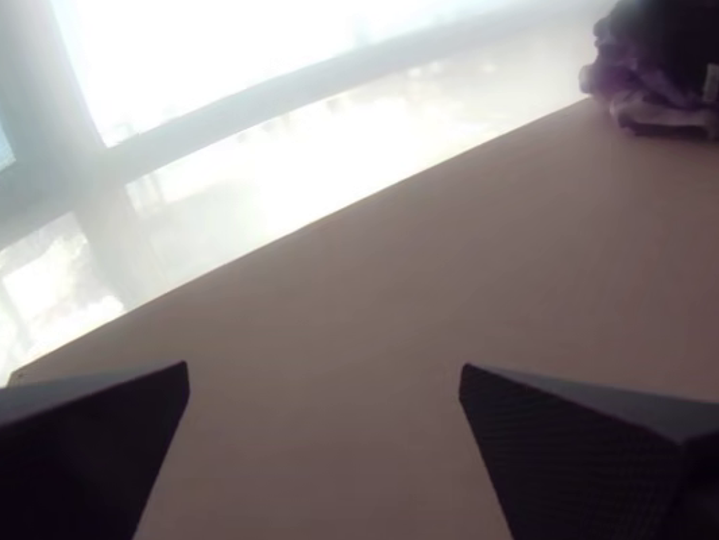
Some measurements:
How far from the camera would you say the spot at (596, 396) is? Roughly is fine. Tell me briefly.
Around 7 centimetres.
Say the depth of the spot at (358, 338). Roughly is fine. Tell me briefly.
It's 30 centimetres away.
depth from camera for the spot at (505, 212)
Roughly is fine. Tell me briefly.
Maybe 40 centimetres.
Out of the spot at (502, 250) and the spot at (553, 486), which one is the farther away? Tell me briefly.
The spot at (502, 250) is further away.
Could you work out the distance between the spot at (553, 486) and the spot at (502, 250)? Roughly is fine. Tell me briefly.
That's roughly 29 centimetres.
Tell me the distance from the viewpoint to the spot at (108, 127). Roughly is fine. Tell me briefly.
That's 56 centimetres.
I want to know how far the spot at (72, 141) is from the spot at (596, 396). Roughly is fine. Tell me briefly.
Best guess: 68 centimetres.
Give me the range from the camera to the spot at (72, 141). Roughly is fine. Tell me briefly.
54 centimetres.
